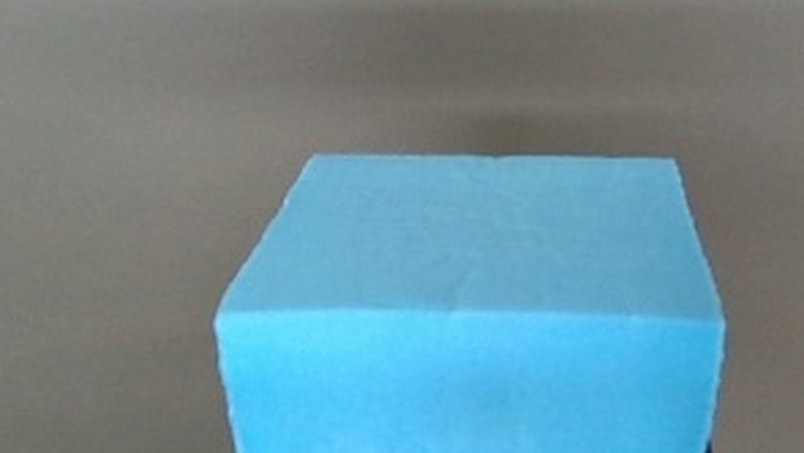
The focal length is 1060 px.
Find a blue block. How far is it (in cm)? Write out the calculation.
Pixel: (472, 345)
Endpoints: (235, 437), (707, 437)
Size in pixels = 707 - 235 = 472 px
Real size: about 6.2 cm
Distance = focal length * real size / size in pixels = 1060 * 6.2 / 472 = 13.9 cm
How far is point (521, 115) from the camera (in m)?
0.288
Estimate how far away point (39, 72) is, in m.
0.277
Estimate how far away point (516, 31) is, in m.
0.284
